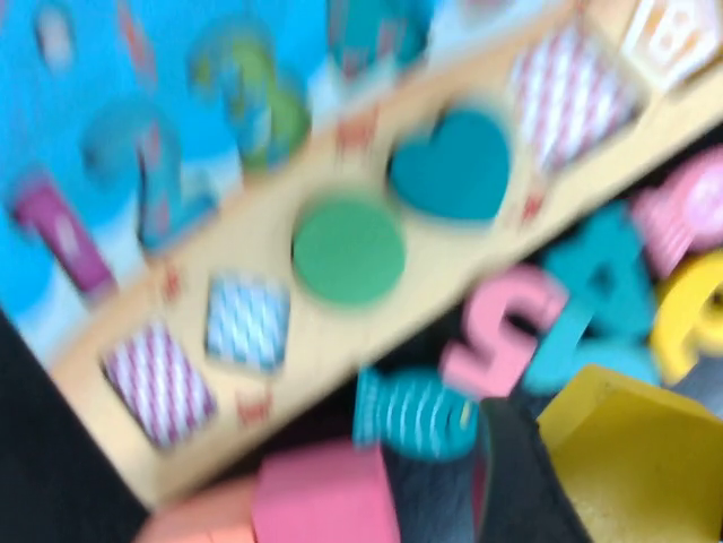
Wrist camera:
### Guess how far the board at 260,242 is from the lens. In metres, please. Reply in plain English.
Relative to the camera, the board at 260,242 sits at a depth of 0.209 m.

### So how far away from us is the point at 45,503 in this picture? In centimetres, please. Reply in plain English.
The point at 45,503 sits 21.8 cm from the camera.

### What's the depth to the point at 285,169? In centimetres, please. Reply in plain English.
The point at 285,169 sits 20.8 cm from the camera.

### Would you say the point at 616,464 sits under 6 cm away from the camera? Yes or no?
no

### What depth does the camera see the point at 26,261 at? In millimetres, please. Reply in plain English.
Looking through the camera, the point at 26,261 is about 210 mm away.

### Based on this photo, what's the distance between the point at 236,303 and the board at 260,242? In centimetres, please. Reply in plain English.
The segment joining the point at 236,303 and the board at 260,242 has a length of 2.0 cm.

